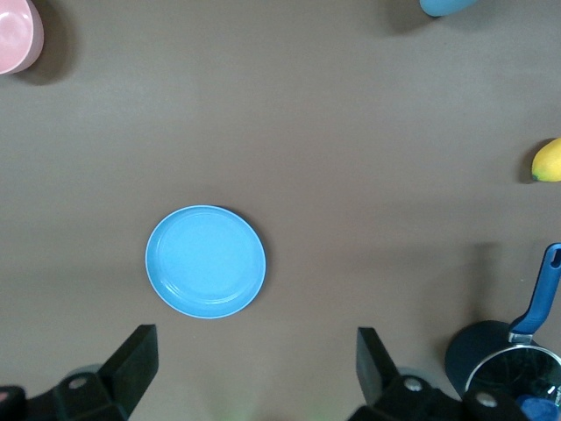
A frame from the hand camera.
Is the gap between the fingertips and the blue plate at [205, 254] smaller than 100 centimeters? yes
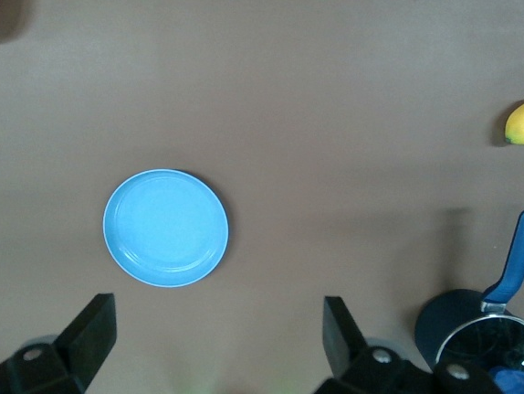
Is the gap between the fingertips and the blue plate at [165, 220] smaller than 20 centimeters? no
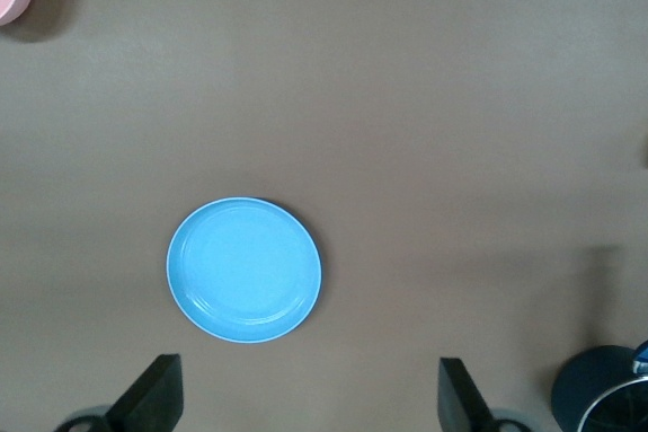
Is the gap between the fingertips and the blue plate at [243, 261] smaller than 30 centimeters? no
